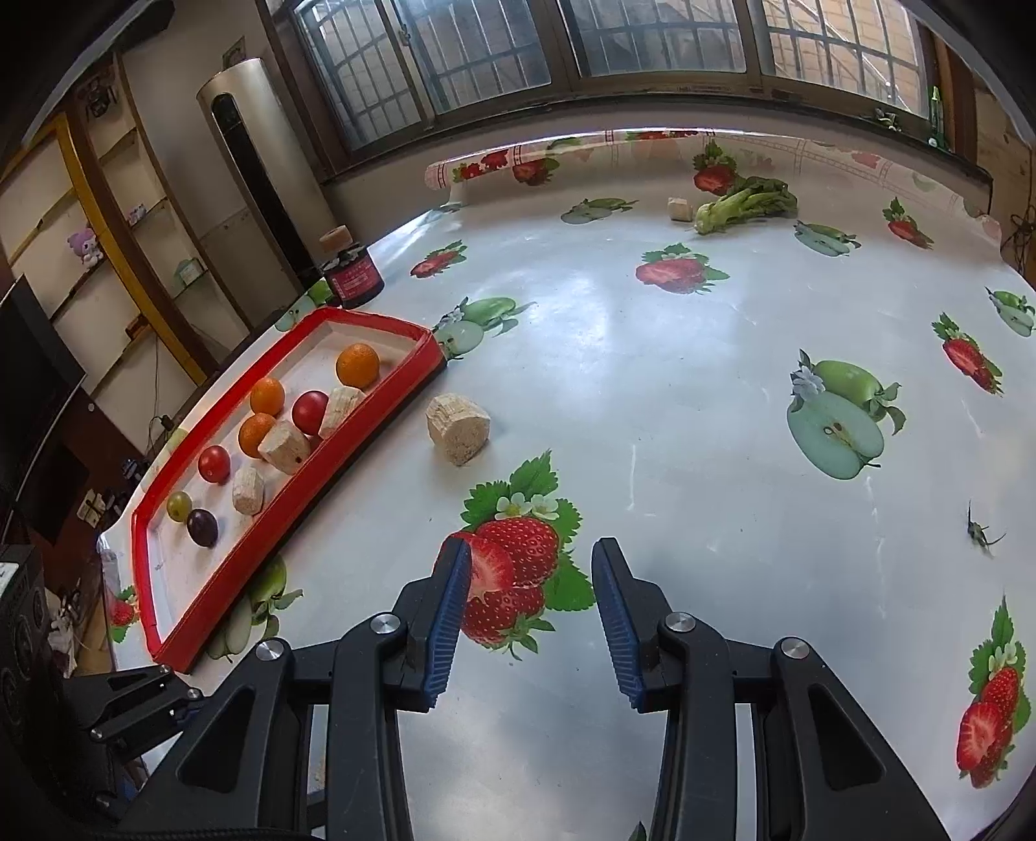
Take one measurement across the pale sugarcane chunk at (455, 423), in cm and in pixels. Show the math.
Physical size ~ 3.7 cm
Opposite edges: (431, 400), (480, 448)
Size in pixels = sqrt((480 - 431)**2 + (448 - 400)**2) = 69 px
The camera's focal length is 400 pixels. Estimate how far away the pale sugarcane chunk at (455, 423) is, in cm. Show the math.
Distance = focal length * physical size / size in pixels = 400 * 3.7 / 69 = 21.4 cm
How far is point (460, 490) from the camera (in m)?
0.201
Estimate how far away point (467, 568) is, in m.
0.109
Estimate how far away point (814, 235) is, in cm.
28.6
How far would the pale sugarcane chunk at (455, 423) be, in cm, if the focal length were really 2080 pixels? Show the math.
Distance = focal length * physical size / size in pixels = 2080 * 3.7 / 69 = 111.5 cm
